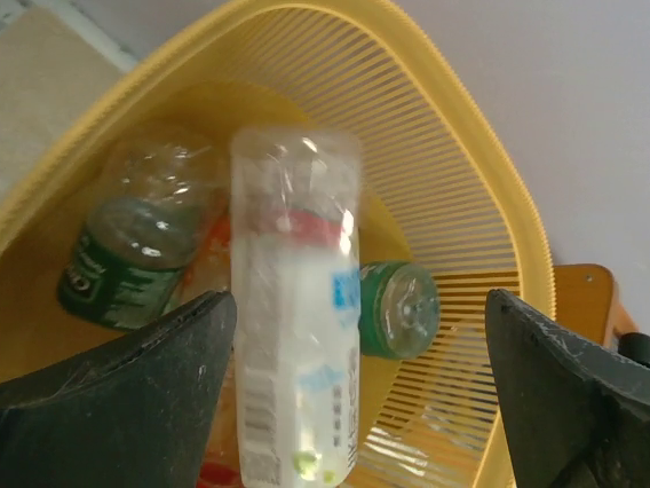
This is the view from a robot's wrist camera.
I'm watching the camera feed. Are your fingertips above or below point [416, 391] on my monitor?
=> above
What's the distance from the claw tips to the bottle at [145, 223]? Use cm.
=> ~15.4 centimetres
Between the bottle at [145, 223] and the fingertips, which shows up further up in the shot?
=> the bottle at [145, 223]
